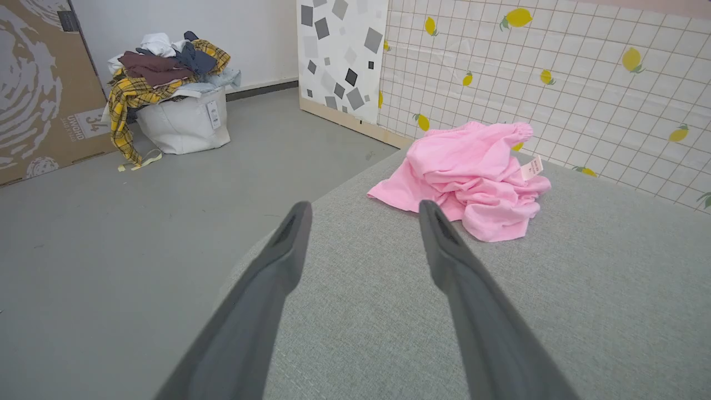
Pick the farther one: the surface at column 278, row 135 or the surface at column 427, row 19. Reply in plain English.
Answer: In terms of distance to the camera, between the surface at column 278, row 135 and the surface at column 427, row 19 the larger belongs to the surface at column 278, row 135.
Let me check the distance from the surface at column 219, row 159 to the surface at column 537, row 271. [mm] Reply in plain English.
Answer: The segment joining the surface at column 219, row 159 and the surface at column 537, row 271 has a length of 1188 mm.
Say the depth of the surface at column 455, row 61. [mm] Reply in plain English.
Answer: The camera depth at the surface at column 455, row 61 is 958 mm.
The surface at column 64, row 176 is how far from the surface at column 278, row 135, in mm? Reply in plain English.
Answer: In the real scene, the surface at column 278, row 135 and the surface at column 64, row 176 are separated by 864 mm, point to point.
What's the 3D distance the surface at column 455, row 61 to the surface at column 427, row 19, in mm? Reply in plain English.
Answer: Taking depth into account, the surface at column 455, row 61 and the surface at column 427, row 19 are 179 mm apart.
Is the separation between the surface at column 284, row 272 and the camera under 40 mm? Reply YES or NO.
Answer: NO
Please report the distance between the lens and the surface at column 537, row 271. [mm] Reply in plain English.
Answer: The distance from the camera to the surface at column 537, row 271 comes out to 259 mm.
